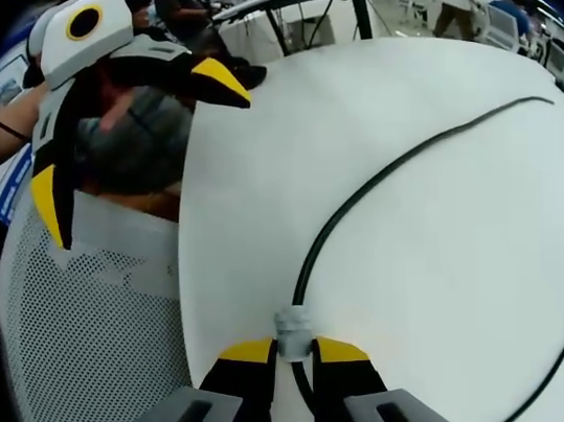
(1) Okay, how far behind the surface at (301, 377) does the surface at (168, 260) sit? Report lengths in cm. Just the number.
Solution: 9.2
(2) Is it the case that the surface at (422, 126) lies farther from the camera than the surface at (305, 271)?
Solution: yes
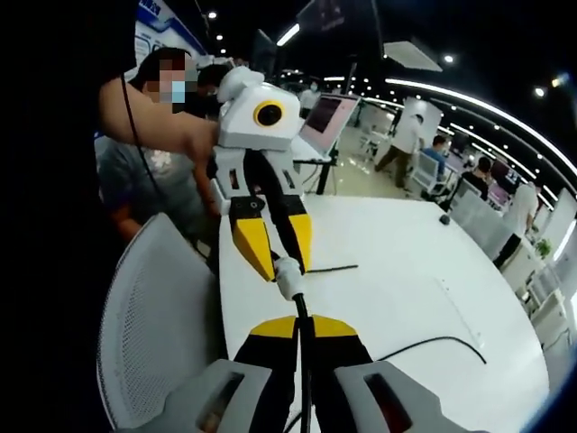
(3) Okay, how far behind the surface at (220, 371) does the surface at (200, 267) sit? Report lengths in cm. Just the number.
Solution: 29.2
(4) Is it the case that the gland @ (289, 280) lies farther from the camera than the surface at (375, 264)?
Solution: no
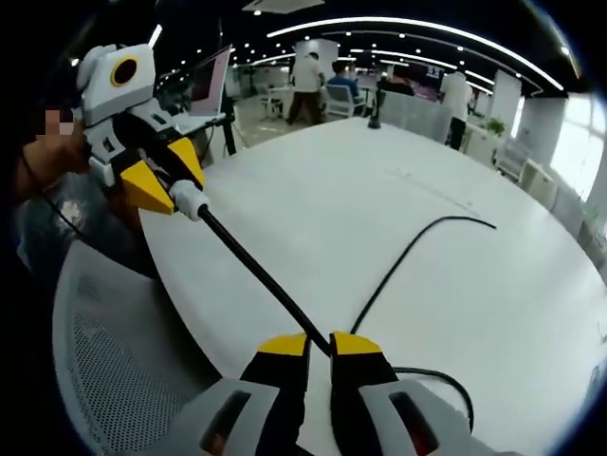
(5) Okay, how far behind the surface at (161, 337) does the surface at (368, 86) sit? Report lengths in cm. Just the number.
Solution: 247.2
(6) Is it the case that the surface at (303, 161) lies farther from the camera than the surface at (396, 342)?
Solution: yes
